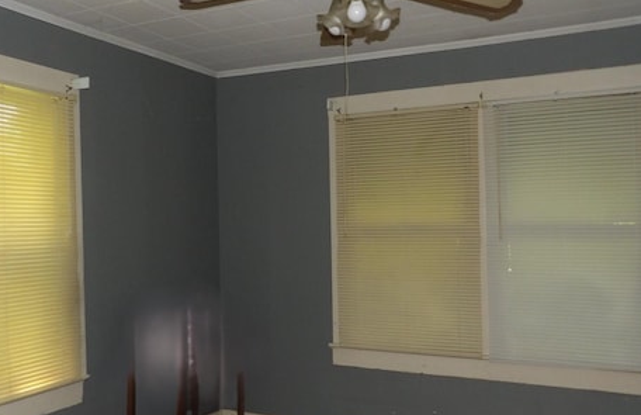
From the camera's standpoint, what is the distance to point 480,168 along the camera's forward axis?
11.9ft

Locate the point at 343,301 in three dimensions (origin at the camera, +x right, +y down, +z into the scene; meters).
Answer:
(0.15, 0.62, 4.00)

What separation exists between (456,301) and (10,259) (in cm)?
248

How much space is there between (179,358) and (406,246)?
1.61 m

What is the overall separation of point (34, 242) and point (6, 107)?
2.17 ft

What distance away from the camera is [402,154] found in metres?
3.81

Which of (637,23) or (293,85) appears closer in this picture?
(637,23)

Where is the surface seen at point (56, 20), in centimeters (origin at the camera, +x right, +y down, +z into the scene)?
(-135, -96, 295)

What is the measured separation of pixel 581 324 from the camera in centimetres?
347

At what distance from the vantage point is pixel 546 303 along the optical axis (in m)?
3.54

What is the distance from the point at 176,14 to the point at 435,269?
6.93ft

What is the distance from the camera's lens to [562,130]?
3480mm

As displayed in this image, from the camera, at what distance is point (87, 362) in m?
3.17

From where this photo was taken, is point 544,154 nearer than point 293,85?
Yes

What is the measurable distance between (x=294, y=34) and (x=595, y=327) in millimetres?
2324

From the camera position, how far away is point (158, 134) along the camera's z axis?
147 inches

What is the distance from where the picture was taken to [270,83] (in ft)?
13.8

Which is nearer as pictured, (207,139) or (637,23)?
(637,23)

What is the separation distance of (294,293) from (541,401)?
1629 mm

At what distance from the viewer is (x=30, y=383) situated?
9.24 feet

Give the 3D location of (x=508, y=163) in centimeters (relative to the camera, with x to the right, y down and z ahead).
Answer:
(109, -26, 360)
